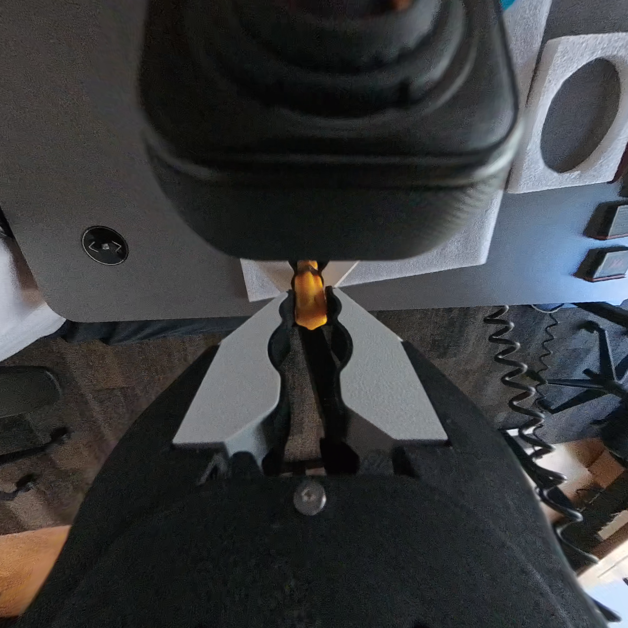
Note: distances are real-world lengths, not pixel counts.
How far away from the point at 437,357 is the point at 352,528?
1.503 meters

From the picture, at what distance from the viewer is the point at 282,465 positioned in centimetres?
157.9

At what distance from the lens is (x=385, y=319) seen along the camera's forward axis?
120.9cm

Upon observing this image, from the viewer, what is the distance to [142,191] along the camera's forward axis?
0.717 feet

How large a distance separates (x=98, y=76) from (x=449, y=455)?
0.292 m

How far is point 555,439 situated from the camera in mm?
2082

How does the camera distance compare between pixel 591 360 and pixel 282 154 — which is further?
pixel 591 360

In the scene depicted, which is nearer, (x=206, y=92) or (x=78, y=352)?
(x=206, y=92)

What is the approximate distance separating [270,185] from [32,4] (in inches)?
10.47

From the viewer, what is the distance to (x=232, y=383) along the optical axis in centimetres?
7.9

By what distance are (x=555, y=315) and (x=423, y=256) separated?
1.598 meters

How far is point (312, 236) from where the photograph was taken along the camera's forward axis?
0.051 metres

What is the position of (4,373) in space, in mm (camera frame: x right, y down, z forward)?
(-433, 84, 369)

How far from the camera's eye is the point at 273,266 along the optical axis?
0.555ft

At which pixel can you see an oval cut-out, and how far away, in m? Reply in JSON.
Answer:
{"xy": [577, 115], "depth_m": 0.256}

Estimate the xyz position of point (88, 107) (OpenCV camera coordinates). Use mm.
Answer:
(-161, -147, 188)

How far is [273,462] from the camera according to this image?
4.972 feet

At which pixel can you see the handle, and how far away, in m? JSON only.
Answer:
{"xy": [307, 302], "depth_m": 0.133}

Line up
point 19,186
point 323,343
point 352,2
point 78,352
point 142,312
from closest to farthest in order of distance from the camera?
point 352,2
point 19,186
point 142,312
point 323,343
point 78,352
